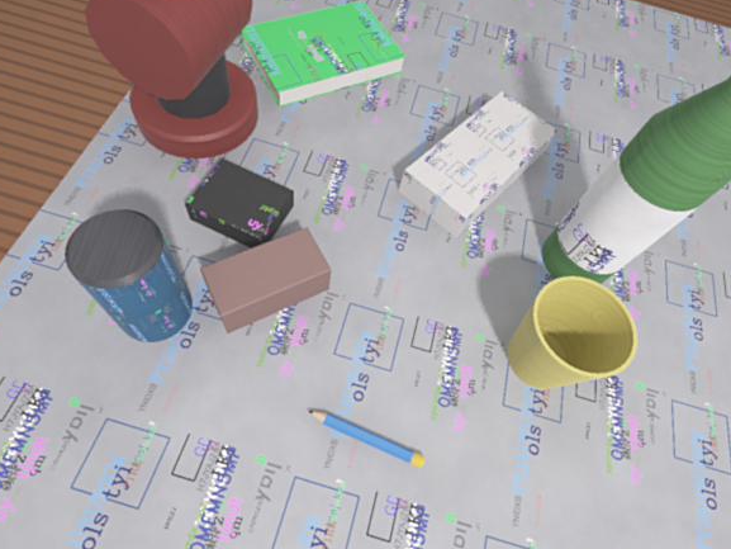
1. I'm trying to figure out if the can seen at [131, 274] or the block seen at [266, 279] is closer to the camera. Which?
the can
2. Depth estimate for point [108, 74], please. Measure in millimeters.
1575 mm
3. Point [575, 439] — depth in millimeters?
448 mm
4. Which is farther from the spot the photo was taken from, the box seen at [475, 162] or point [6, 505]?
the box seen at [475, 162]
